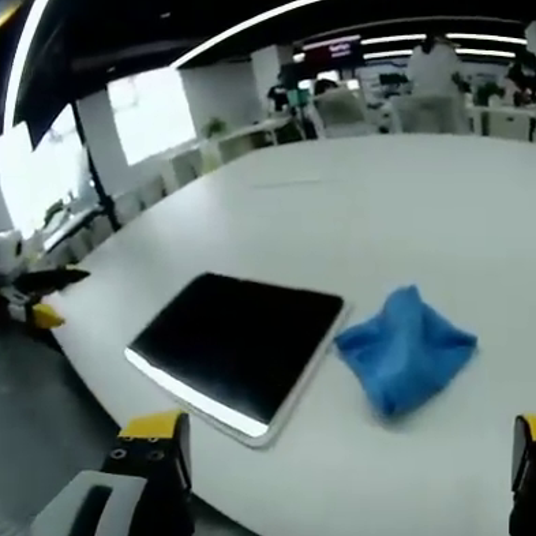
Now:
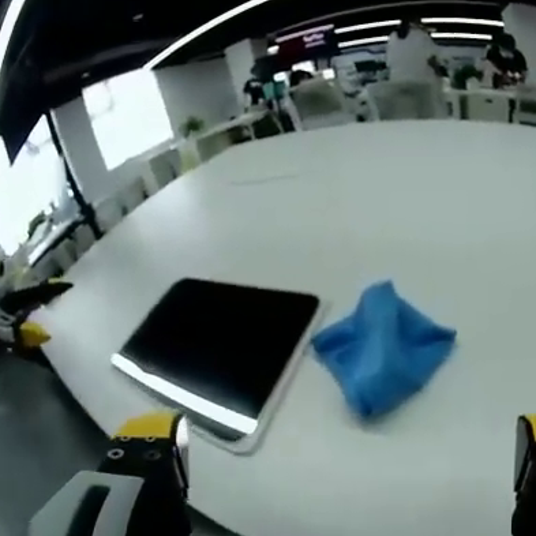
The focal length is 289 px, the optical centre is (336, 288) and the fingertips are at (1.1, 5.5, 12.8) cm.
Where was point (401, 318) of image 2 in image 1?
[425, 322]
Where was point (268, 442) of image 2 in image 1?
[285, 437]
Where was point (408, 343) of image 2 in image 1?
[432, 345]
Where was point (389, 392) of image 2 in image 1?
[412, 391]
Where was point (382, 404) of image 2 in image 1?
[405, 403]
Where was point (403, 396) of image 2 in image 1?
[424, 396]
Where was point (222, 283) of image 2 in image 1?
[245, 279]
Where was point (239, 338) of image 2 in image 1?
[260, 335]
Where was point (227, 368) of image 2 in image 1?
[245, 364]
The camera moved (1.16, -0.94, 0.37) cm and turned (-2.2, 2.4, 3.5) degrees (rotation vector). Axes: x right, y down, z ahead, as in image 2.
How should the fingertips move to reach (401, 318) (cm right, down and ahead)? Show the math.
In image 1: (425, 322)
Lens distortion: small
Corrected for the turn = (425, 322) rotated by (2.2, -2.4, -3.5) degrees = (413, 305)
Disparity in y = 305 − 318 = -13 px
Pixels from centre = 305 − 288 = 17 px
Depth = (focal length × move down − pixels from centre × move ahead) ÷ disparity = (289 × (-0.94) − 17 × 0.37) ÷ (-13) = (-271.66 − 6.29) ÷ (-13) = -277.95 ÷ (-13) = 21.4 cm
Right of the camera = (x − centre x) × depth ÷ focal length = (401 − 336) × 21.4 ÷ 289 = 4.8 cm
Down from the camera = (y − centre y) × depth ÷ focal length = (318 − 288) × 21.4 ÷ 289 = 2.2 cm
From the fingertips = (right, down, depth) − fingertips = (4.8, 2.2, 21.4) − (1.1, 5.5, 12.8) = (3.7, -3.3, 8.6) cm
Is that point where the fingertips would close? no
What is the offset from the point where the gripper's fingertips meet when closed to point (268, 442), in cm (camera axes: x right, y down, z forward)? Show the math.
In image 1: (285, 437)
Lens distortion: too large to triangulate
Depth ≈ 18.2 cm
Right of the camera ≈ -4.9 cm
Down from the camera ≈ 11.0 cm
From the fingertips = (right, down, depth) − fingertips = (-4.9, 11.0, 18.2) − (1.1, 5.5, 12.8) = (-6.0, 5.5, 5.4) cm
Is that point where the fingertips would close? no
